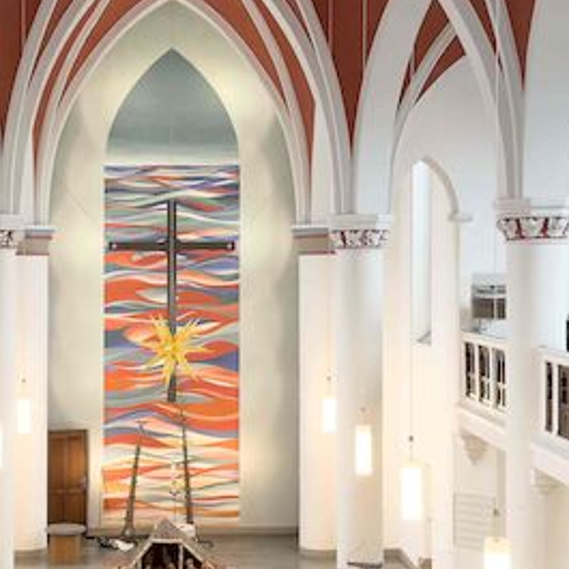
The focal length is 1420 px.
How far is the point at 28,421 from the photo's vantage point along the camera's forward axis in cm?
2598

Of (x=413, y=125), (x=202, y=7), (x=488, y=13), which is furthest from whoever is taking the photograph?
(x=202, y=7)

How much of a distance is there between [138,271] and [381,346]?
8.78 m

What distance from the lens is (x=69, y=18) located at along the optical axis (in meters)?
21.2

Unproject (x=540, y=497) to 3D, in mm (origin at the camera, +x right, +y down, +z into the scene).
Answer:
(2882, 2412, 16300)

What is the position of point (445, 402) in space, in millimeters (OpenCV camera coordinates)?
(2518, 1864, 22598)

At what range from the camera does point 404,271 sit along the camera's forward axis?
83.7ft

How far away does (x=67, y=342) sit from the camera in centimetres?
2934

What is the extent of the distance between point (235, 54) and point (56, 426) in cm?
849

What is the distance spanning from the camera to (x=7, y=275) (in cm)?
2110

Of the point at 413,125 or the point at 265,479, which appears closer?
the point at 413,125

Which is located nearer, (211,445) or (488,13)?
(488,13)

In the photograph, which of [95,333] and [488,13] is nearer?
[488,13]

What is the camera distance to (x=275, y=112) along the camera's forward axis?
2928cm

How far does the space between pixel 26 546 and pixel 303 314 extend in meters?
6.93

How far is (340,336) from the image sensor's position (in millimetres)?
22037

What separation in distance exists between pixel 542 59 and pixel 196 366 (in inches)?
615

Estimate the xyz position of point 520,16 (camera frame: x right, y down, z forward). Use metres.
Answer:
(2.41, -2.75, 15.09)

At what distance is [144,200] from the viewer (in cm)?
2946

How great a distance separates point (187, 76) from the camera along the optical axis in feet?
96.9

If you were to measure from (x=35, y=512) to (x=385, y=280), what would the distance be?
7884mm

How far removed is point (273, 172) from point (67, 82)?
5.04m

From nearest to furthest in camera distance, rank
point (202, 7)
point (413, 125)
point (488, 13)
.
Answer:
point (488, 13) < point (413, 125) < point (202, 7)
